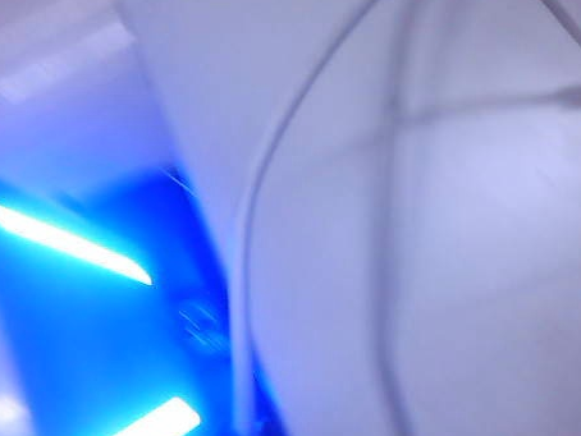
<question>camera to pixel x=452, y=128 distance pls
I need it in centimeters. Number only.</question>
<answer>24.8</answer>
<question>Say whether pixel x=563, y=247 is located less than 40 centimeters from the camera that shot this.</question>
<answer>yes</answer>
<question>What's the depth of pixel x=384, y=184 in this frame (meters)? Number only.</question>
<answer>0.250</answer>
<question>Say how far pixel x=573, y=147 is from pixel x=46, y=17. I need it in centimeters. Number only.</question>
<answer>24.9</answer>
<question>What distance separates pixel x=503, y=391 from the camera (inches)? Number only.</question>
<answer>9.1</answer>
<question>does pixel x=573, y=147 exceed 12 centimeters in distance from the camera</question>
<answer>yes</answer>
